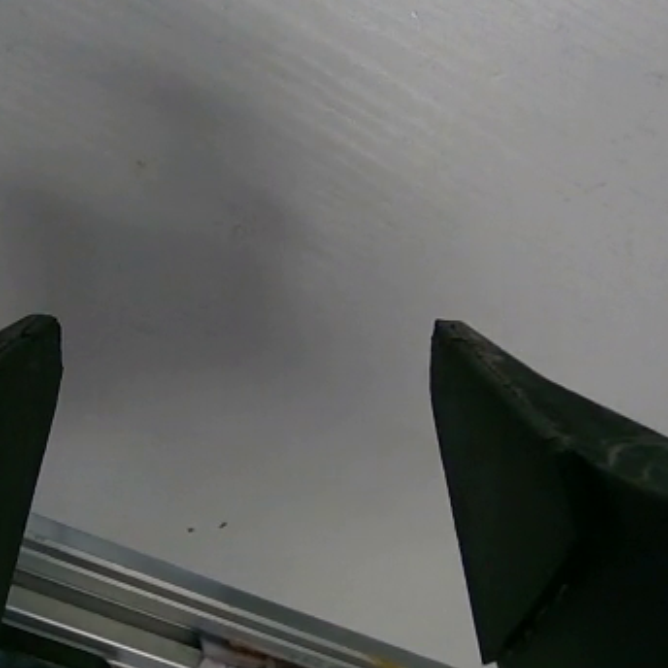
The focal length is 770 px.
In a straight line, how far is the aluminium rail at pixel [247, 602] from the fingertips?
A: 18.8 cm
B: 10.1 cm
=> A
